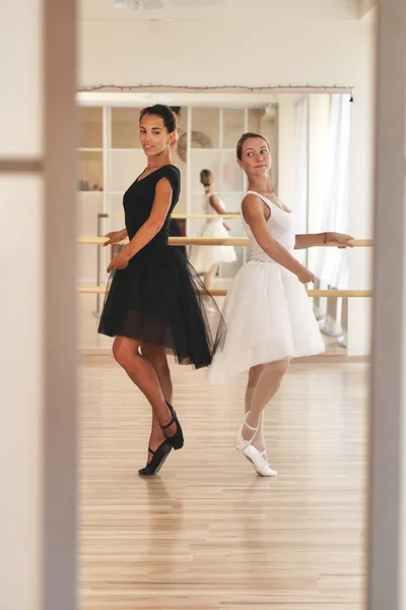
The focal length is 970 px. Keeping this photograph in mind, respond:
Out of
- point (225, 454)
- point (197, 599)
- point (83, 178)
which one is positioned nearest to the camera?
point (197, 599)

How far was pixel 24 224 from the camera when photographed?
66.2 inches

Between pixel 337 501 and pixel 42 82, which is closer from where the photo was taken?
pixel 42 82

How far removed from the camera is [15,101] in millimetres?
1667

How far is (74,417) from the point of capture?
67.2 inches

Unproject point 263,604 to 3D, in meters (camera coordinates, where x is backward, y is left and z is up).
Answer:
(-2.57, -0.16, -0.79)

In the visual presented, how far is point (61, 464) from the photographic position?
1701mm

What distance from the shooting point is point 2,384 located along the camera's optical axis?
169cm

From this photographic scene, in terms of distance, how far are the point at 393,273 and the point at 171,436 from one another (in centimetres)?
225

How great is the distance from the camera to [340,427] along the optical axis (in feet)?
16.2

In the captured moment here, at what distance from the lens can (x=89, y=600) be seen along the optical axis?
2.60 metres

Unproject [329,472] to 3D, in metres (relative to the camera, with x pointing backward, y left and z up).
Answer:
(-4.02, -0.52, -0.69)

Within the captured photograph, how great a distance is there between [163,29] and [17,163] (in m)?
5.49

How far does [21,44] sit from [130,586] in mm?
1607

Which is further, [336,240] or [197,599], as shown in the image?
[336,240]

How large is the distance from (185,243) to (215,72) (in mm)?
1921

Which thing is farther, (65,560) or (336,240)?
(336,240)

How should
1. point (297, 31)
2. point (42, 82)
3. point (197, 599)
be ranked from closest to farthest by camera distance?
point (42, 82) → point (197, 599) → point (297, 31)

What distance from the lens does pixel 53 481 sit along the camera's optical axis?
1.70 meters

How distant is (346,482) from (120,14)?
4142 mm

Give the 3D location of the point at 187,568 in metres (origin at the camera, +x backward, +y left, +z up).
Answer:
(-2.84, 0.05, -0.77)

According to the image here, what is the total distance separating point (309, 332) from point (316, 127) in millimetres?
5116

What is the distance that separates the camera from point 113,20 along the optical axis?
6.87 metres
